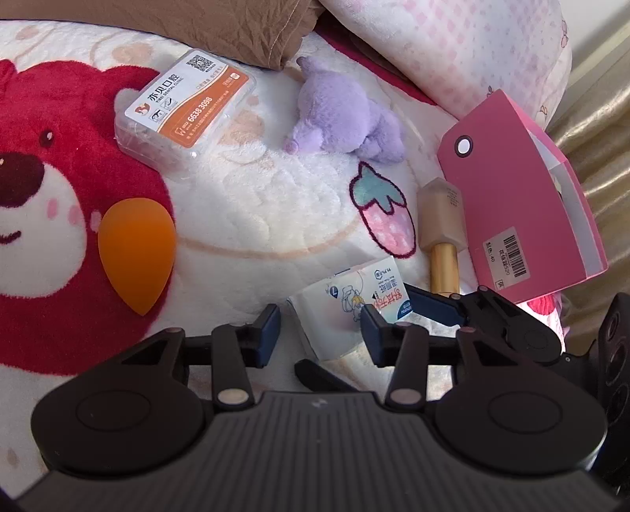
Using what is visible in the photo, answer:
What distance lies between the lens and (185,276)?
13.9cm

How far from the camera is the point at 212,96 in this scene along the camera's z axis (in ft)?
0.503

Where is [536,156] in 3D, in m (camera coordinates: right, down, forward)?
(0.189, -0.074, 0.194)

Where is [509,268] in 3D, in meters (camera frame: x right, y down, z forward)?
(0.170, 0.023, 0.221)

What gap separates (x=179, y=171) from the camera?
5.93 inches

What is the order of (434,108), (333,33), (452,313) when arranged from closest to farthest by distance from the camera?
(452,313) → (333,33) → (434,108)

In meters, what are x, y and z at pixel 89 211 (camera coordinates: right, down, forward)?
(-0.120, -0.016, 0.120)

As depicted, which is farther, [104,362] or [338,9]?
[338,9]

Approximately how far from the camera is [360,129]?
0.668ft

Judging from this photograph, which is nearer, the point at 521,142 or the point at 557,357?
the point at 557,357

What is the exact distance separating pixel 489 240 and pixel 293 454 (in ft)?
0.857

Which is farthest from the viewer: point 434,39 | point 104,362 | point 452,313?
point 434,39

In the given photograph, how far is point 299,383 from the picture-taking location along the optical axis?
0.469ft

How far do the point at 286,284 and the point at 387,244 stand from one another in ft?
0.287

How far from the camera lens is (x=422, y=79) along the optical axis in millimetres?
308

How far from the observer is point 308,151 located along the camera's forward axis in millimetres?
199

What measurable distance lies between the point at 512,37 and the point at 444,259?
1.251ft

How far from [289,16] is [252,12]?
0.031m

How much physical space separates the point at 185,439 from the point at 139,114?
0.500 ft

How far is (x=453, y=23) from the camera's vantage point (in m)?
0.248

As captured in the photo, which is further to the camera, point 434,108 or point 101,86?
point 434,108

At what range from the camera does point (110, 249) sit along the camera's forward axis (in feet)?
0.335

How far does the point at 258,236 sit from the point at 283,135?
3.32 inches
